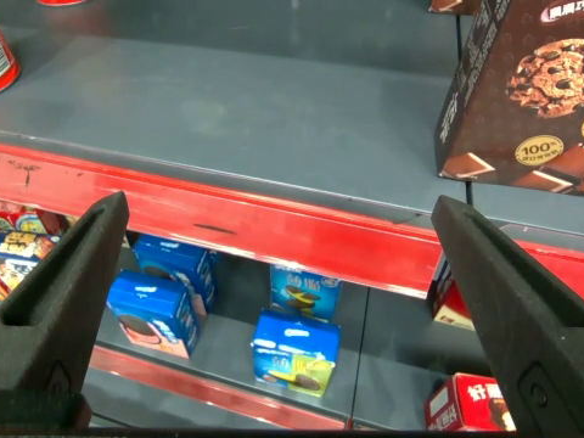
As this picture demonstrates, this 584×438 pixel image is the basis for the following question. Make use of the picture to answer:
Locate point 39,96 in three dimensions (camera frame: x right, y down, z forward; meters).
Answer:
(-0.190, -0.092, 0.281)

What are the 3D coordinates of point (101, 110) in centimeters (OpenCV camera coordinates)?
(-13.6, -7.8, 27.1)

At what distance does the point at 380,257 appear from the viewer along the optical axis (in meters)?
0.229

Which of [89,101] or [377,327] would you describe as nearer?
[89,101]

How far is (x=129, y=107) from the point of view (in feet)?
0.899

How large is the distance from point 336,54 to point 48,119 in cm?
22.5

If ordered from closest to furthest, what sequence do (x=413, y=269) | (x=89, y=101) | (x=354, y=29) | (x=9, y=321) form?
(x=9, y=321) → (x=413, y=269) → (x=89, y=101) → (x=354, y=29)

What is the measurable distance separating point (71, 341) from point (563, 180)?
9.19 inches

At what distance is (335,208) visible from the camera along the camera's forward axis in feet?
0.746

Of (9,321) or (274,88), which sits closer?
(9,321)

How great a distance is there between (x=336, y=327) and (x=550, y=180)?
11.40 inches

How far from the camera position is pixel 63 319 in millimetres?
74

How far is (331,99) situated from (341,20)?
0.128m

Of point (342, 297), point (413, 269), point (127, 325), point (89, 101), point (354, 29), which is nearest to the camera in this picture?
point (413, 269)

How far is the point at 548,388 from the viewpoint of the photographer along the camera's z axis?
0.255ft

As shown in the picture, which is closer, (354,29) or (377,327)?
(354,29)

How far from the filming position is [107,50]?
1.070ft

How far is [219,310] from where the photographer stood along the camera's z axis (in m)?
0.610

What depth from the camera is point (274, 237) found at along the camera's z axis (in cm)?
23.8

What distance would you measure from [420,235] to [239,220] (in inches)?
3.99

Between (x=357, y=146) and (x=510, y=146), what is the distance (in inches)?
3.22

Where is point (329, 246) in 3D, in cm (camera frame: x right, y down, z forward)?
(2.1, 1.6, 23.3)

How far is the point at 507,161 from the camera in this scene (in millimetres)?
212
